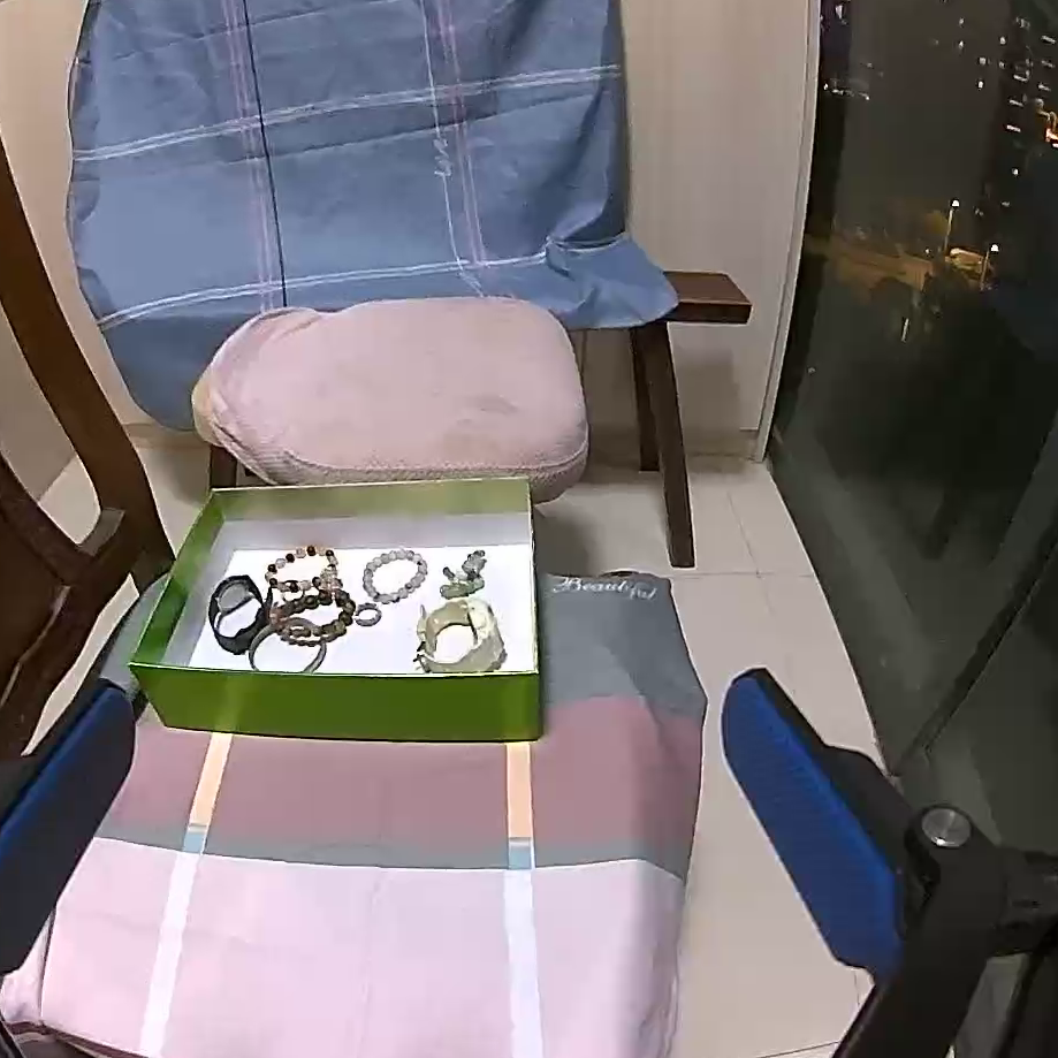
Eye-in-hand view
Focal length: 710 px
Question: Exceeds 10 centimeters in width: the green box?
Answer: yes

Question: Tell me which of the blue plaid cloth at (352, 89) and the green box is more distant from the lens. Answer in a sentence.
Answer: The blue plaid cloth is further.

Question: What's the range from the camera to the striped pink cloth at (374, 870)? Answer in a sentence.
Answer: It's 38.1 centimeters away.

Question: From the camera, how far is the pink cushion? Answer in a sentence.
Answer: I'd say 68.7 centimeters.

